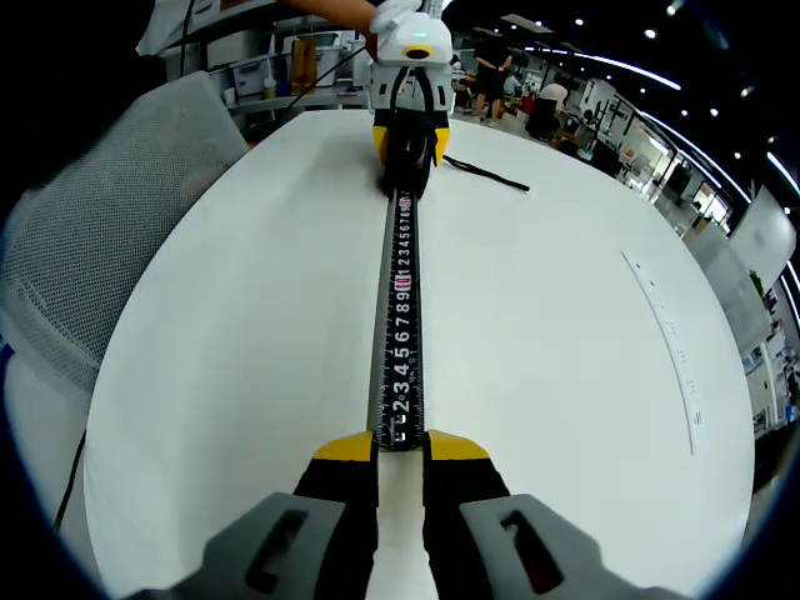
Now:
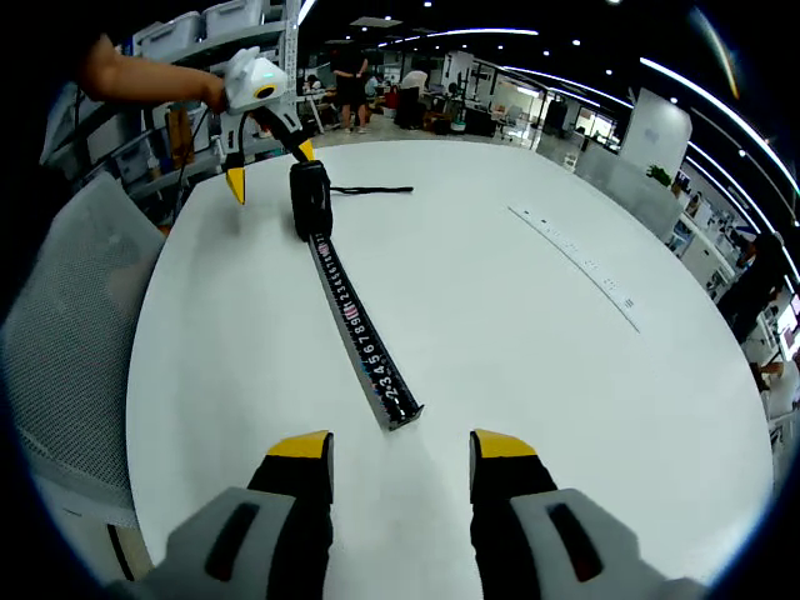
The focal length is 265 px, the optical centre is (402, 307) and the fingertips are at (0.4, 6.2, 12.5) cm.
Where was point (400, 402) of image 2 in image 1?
[407, 422]
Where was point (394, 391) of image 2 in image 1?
[405, 406]
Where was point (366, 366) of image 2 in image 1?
[388, 358]
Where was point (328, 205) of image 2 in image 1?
[426, 162]
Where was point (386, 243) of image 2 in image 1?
[481, 232]
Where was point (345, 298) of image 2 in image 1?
[404, 264]
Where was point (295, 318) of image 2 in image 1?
[337, 271]
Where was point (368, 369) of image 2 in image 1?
[388, 362]
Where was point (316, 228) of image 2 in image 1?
[406, 184]
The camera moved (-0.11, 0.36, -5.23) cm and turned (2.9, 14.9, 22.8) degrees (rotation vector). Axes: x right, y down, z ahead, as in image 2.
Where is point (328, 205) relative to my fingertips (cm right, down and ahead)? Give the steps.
In image 1: (426, 162)
Lens distortion: too large to triangulate
Depth by eye ~ 28.8 cm
Right of the camera ~ -8.8 cm
Down from the camera ~ -12.1 cm
Offset = (right, down, depth) - fingertips = (-8.8, -12.1, 28.8) - (0.4, 6.2, 12.5) = (-9.2, -18.3, 16.3) cm
If I closed now, would that point be between the fingertips? no
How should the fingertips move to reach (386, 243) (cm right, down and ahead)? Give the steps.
In image 1: (481, 232)
Lens distortion: small
Corrected for the turn = (481, 232) rotated by (-2.9, -14.9, -22.8) degrees = (380, 237)
Shift in x = 380 - 386 = -6 px, too small to triangulate
Depth by eye ~ 31.2 cm
Right of the camera ~ -1.9 cm
Down from the camera ~ -7.8 cm
Offset = (right, down, depth) - fingertips = (-1.9, -7.8, 31.2) - (0.4, 6.2, 12.5) = (-2.3, -14.0, 18.7) cm
If I closed now, would that point be between the fingertips? no
